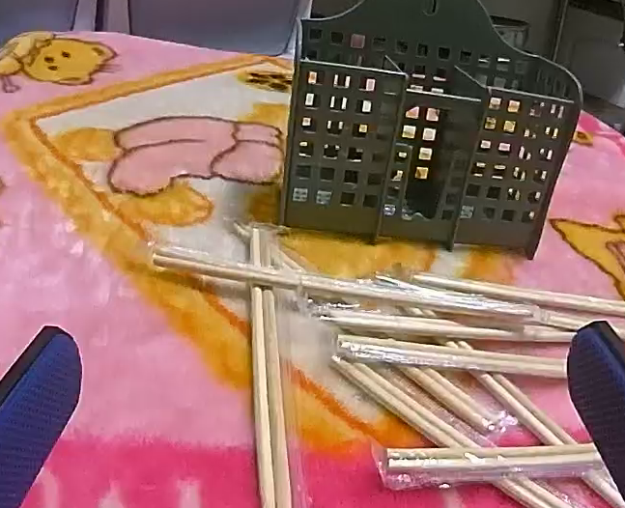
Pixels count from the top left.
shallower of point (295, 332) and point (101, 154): Point (295, 332).
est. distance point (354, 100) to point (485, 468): 20.9 cm.
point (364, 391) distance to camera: 24.9 cm.
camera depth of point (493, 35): 37.4 cm.
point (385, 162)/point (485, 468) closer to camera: Point (485, 468).
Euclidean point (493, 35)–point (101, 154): 29.3 cm.
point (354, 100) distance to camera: 32.5 cm.
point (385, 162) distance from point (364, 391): 14.8 cm.
